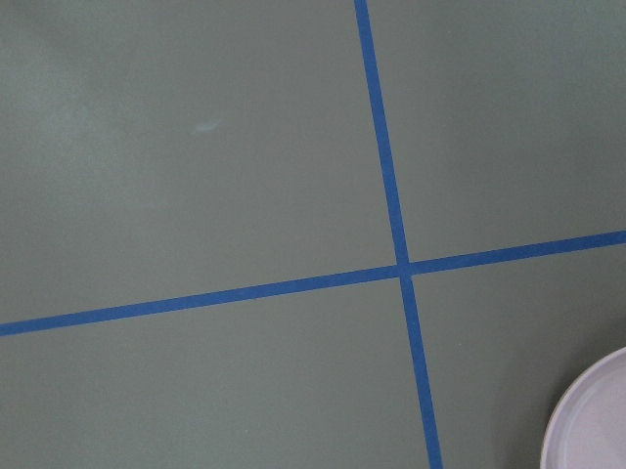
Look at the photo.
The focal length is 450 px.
Report the depth value at the point at x=347, y=200. No need to be exact. Don't use digits. thirty-seven centimetres
Where along the depth axis is the point at x=623, y=425, counting from the camera? No need to be exact. Don't use digits. thirty-five centimetres
How far is the point at x=551, y=139 from where the picture was taken? No need to be exact. Don't use digits. thirty-six centimetres
what is distance of the point at x=541, y=252 to the camera
No need to be exact. Don't use digits. thirty-six centimetres
From the camera, how far is the point at x=309, y=300? No need to be exact. Don't use digits. thirty-seven centimetres
Could you estimate how far the point at x=115, y=281 is from the camera? No need to be exact. Don't use digits. thirty-nine centimetres
